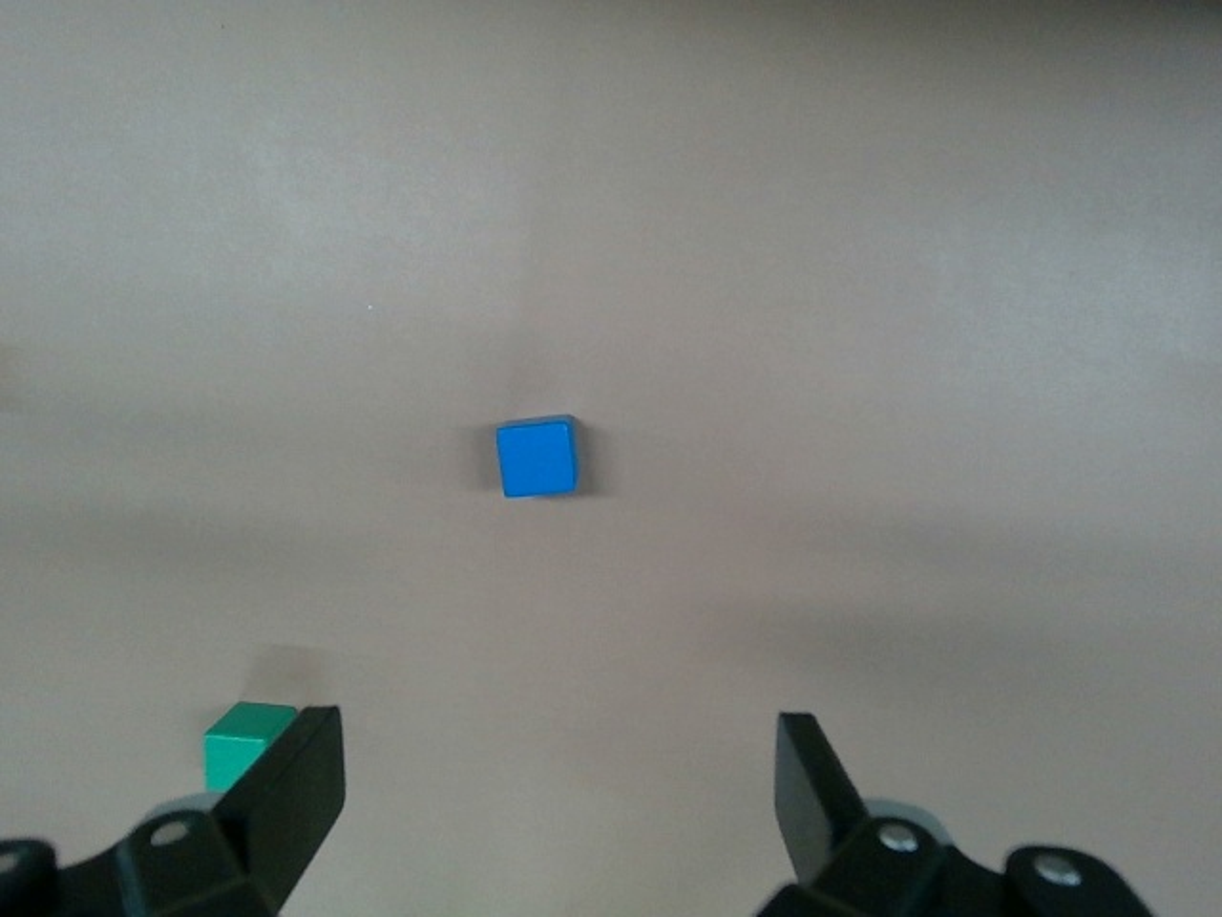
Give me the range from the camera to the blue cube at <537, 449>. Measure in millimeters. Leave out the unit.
506

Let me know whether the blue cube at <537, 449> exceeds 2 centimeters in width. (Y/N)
Y

